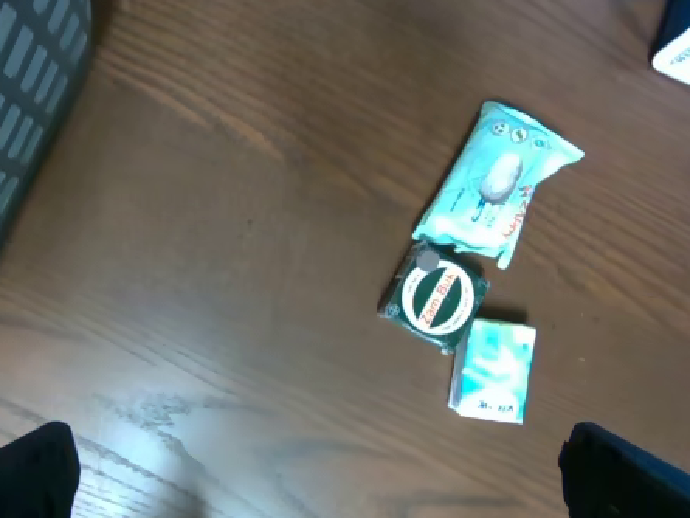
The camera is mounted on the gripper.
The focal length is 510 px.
Q1. Is the green packet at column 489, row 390 more than 2.6 centimeters wide? True or false?
A1. true

Q2. Does the green packet need to be pushed right or left to be horizontally centred in the photo?
A2. left

